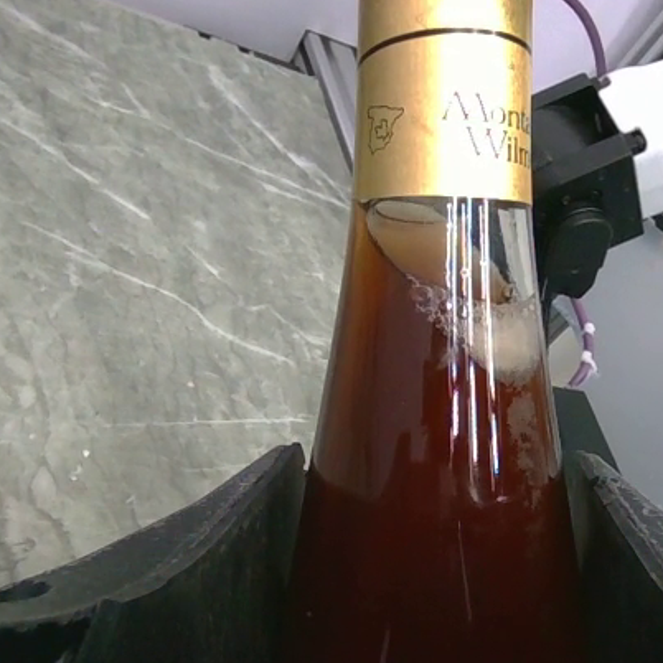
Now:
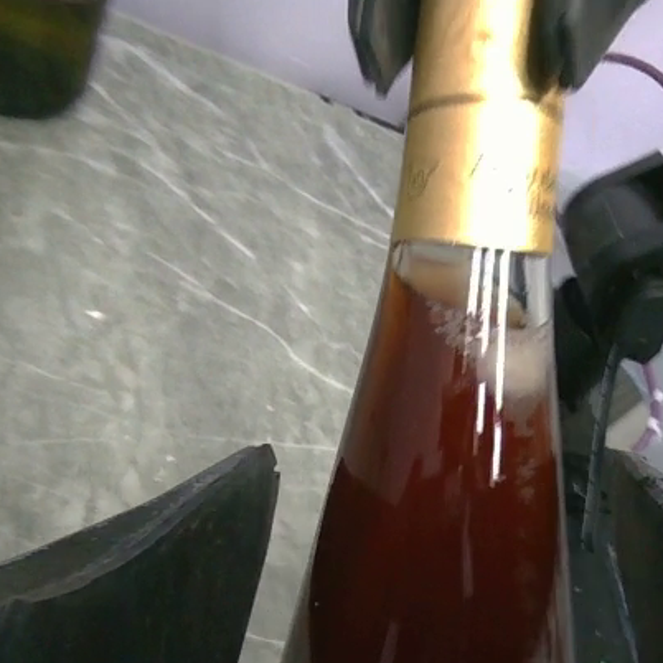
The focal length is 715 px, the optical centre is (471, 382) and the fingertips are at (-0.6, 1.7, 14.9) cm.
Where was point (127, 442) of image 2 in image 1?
[33, 442]
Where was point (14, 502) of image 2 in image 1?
out of view
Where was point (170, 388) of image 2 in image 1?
[74, 374]
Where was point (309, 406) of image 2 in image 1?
[234, 377]
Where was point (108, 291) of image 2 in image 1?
out of view
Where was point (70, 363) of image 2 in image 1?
out of view
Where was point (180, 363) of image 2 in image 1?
[81, 345]
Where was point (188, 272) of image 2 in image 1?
[75, 241]
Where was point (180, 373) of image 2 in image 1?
[83, 356]
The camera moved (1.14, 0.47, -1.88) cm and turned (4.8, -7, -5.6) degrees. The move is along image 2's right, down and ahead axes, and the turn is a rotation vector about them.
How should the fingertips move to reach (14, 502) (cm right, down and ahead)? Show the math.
Same point in image 1: out of view, so can't triangulate
Depth by eye ~ 25.9 cm
Right of the camera ~ -16.8 cm
Down from the camera ~ 4.4 cm
From the fingertips = (right, down, depth) - fingertips = (-16.8, 4.4, 25.9) - (-0.6, 1.7, 14.9) = (-16.2, 2.7, 11.0) cm
Is that point where the fingertips would close? no
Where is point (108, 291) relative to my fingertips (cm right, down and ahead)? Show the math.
Same point in image 1: out of view, so can't triangulate
Depth by eye ~ 33.4 cm
Right of the camera ~ -17.1 cm
Down from the camera ~ -4.3 cm
From the fingertips = (right, down, depth) - fingertips = (-17.1, -4.3, 33.4) - (-0.6, 1.7, 14.9) = (-16.5, -6.0, 18.5) cm
Is that point where the fingertips would close? no
